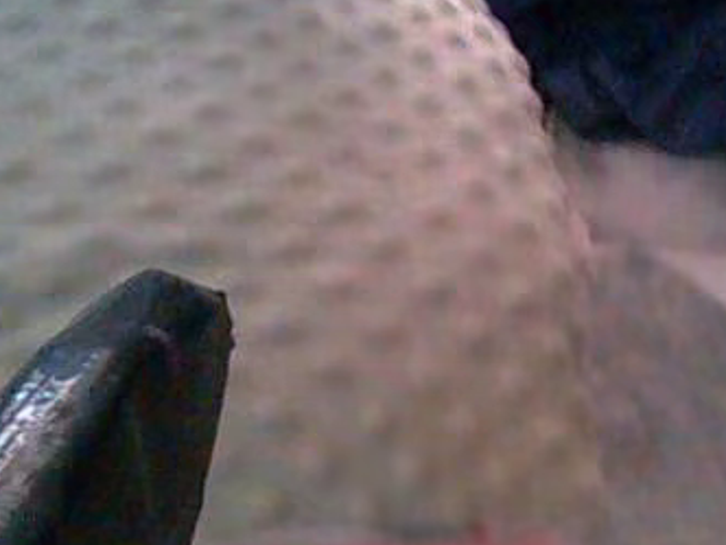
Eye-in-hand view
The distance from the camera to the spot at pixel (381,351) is 24.5 cm.
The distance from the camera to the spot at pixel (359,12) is 32.5 cm.
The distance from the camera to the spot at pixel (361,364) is 24.4 cm.
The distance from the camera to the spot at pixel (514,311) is 25.2 cm.
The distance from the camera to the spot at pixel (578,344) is 25.7 cm.
